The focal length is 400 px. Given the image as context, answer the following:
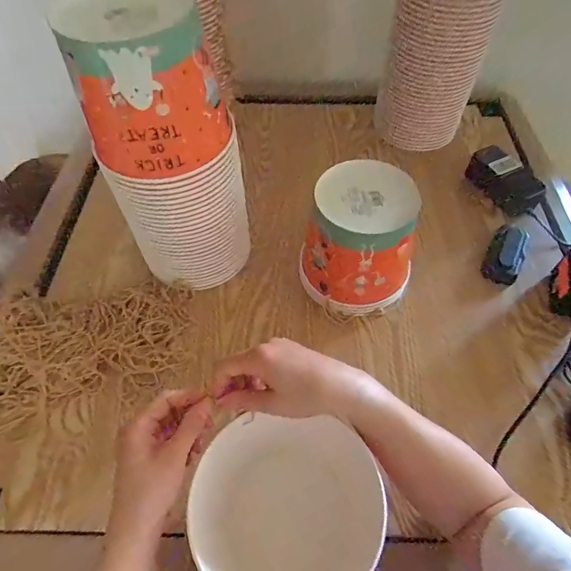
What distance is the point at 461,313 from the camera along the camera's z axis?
577 millimetres

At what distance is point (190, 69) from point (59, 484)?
1.537 ft

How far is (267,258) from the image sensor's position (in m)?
0.656

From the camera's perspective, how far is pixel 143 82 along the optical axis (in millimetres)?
363

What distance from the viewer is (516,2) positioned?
0.861 m

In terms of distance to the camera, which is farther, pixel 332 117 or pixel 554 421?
pixel 332 117

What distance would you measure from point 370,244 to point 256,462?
285 mm

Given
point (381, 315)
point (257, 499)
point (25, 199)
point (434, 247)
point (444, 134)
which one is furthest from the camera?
point (25, 199)

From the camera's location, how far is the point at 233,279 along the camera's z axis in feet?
2.041

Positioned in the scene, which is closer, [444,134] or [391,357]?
[391,357]

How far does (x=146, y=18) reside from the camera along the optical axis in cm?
37.1

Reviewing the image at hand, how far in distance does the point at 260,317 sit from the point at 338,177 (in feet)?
0.730

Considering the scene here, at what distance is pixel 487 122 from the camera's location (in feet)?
2.611

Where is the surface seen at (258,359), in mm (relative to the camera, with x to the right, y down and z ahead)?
(-23, 62, 339)

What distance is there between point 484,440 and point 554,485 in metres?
0.086

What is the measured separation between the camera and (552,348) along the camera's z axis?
54.1 centimetres

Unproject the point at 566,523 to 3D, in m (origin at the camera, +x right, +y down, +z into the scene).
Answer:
(0.313, 0.265, 0.438)

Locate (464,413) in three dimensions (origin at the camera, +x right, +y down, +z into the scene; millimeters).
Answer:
(224, 159, 496)

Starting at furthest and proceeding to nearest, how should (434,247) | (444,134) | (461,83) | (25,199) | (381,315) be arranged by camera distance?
(25,199), (444,134), (461,83), (434,247), (381,315)

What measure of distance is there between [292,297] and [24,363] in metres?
0.358

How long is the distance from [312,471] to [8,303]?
0.468m

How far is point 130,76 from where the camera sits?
0.356 m

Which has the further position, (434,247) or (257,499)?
(434,247)
